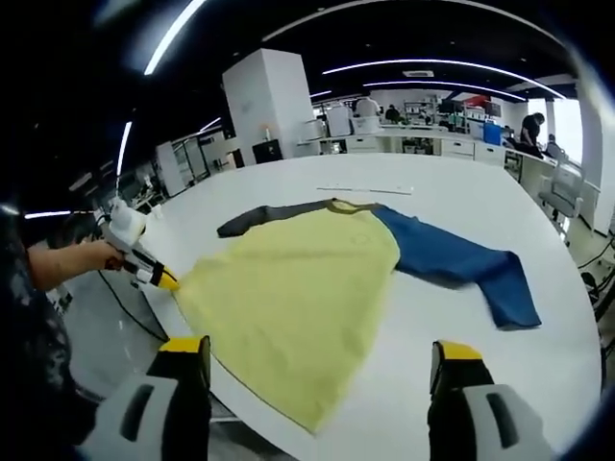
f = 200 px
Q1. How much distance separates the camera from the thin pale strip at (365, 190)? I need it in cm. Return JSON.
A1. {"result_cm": 56}

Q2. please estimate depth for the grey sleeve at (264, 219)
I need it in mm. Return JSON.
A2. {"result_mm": 487}

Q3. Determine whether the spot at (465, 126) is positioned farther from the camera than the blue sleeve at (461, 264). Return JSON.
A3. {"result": true}

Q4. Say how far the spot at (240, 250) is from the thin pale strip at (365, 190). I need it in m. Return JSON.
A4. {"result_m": 0.38}

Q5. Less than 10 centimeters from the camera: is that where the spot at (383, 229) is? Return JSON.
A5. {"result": false}

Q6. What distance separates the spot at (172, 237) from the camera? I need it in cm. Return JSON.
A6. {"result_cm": 58}

